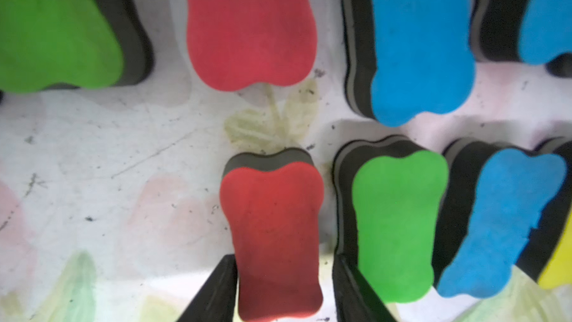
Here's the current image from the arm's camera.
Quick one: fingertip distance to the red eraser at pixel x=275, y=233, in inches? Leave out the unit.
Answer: 1
